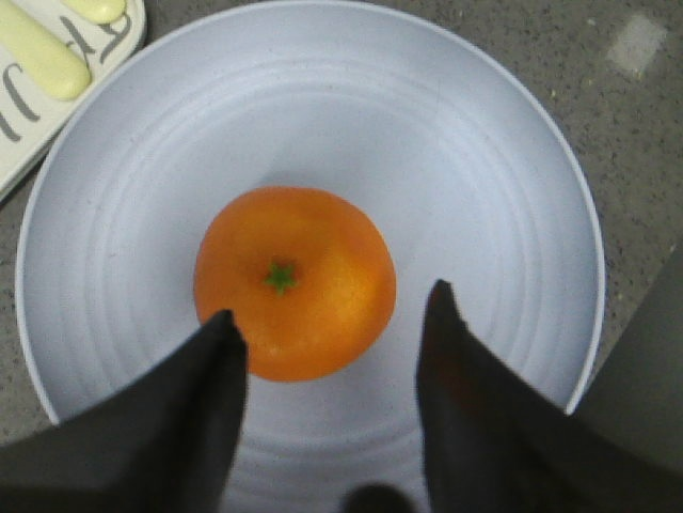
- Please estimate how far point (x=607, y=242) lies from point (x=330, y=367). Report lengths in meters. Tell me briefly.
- 0.146 metres
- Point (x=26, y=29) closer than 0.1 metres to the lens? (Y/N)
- N.
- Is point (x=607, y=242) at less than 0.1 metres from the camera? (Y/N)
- N.
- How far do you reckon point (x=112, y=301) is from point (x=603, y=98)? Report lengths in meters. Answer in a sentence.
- My estimate is 0.242 metres.
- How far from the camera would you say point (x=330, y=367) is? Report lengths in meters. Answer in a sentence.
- It's 0.172 metres away.
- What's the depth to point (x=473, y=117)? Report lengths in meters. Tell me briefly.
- Approximately 0.232 metres.
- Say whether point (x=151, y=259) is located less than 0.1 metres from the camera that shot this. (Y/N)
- N.
